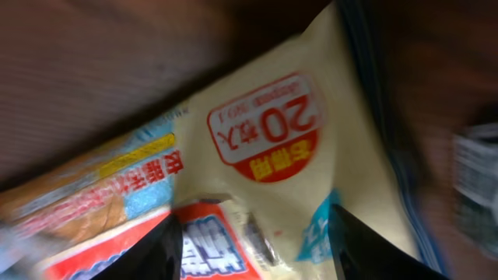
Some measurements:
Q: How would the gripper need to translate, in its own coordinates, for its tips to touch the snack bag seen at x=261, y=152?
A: right: 6 millimeters / up: 29 millimeters / forward: 10 millimeters
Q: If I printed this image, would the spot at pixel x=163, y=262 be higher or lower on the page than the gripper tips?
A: lower
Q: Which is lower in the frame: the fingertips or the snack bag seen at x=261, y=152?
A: the fingertips
